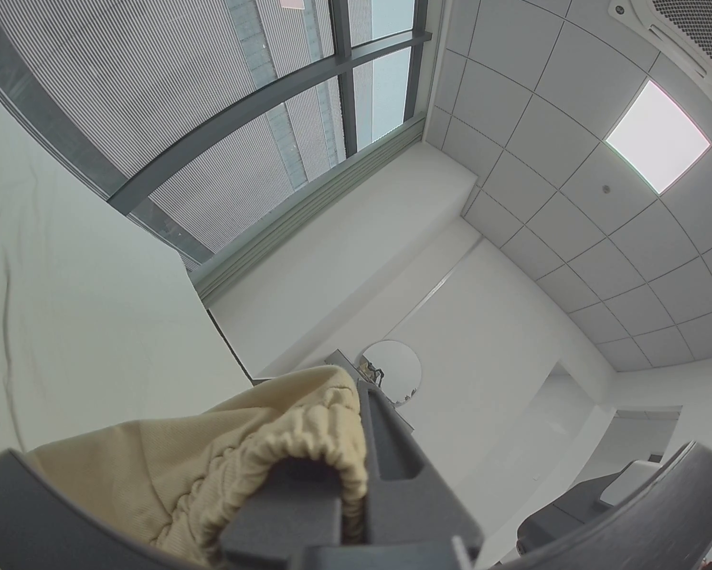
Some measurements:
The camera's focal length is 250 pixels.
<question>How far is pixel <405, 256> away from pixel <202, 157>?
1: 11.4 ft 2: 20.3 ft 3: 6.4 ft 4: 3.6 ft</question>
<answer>3: 6.4 ft</answer>
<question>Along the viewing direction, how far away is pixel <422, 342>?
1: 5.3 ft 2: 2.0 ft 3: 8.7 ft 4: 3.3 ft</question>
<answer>3: 8.7 ft</answer>
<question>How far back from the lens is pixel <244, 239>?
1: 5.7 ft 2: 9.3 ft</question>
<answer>1: 5.7 ft</answer>
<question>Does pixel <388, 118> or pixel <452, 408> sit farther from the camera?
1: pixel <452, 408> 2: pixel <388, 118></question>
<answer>1: pixel <452, 408></answer>
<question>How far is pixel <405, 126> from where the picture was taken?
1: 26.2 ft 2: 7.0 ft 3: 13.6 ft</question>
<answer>2: 7.0 ft</answer>
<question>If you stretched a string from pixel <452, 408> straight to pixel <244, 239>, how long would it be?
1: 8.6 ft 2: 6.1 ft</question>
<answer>1: 8.6 ft</answer>
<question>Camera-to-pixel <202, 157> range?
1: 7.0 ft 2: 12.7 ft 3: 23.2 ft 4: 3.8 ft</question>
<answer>4: 3.8 ft</answer>
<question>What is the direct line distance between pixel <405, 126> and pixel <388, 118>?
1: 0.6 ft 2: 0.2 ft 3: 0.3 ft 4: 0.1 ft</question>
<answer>1: 0.6 ft</answer>
